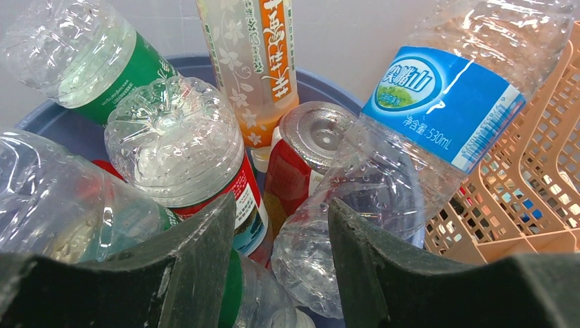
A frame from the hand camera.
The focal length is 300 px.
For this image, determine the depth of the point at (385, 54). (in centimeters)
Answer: 49.9 centimeters, roughly.
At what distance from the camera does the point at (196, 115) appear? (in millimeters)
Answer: Its depth is about 143 millimeters.
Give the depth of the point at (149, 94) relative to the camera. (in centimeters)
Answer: I'd say 14.8 centimeters.
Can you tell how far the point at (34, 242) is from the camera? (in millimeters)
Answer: It's 85 millimeters away.
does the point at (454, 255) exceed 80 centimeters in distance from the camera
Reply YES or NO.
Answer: NO.
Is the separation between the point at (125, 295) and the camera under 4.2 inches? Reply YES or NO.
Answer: YES.
